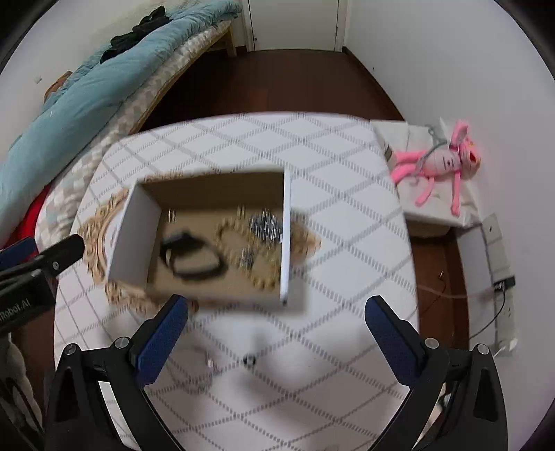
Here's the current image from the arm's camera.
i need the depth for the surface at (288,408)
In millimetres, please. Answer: 168 millimetres.
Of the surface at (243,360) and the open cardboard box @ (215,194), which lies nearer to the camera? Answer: The surface at (243,360).
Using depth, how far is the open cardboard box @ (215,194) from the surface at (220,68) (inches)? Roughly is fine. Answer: 70 inches.
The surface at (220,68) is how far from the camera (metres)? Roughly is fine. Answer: 1.34 metres.
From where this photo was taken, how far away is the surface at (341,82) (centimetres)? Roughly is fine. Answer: 116 centimetres.
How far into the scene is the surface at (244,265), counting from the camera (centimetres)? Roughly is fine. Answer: 23 centimetres.
